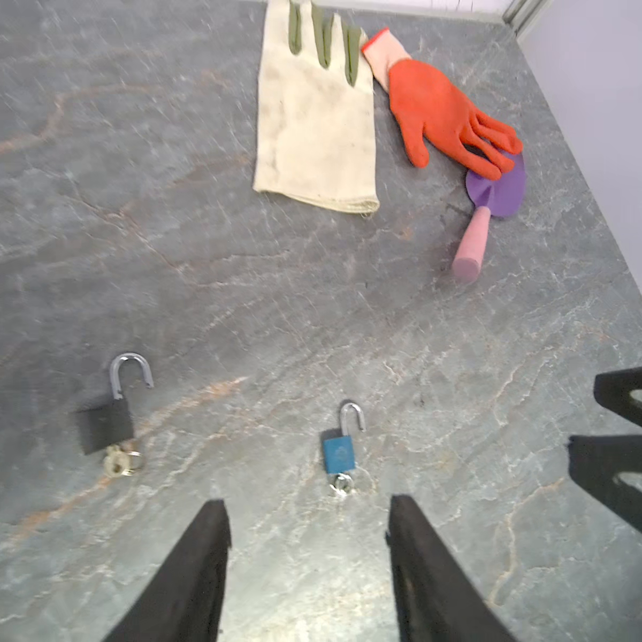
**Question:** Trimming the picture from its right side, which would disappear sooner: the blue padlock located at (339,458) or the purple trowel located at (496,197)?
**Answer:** the purple trowel

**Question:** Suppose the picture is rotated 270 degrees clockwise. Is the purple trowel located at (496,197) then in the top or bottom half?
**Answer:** top

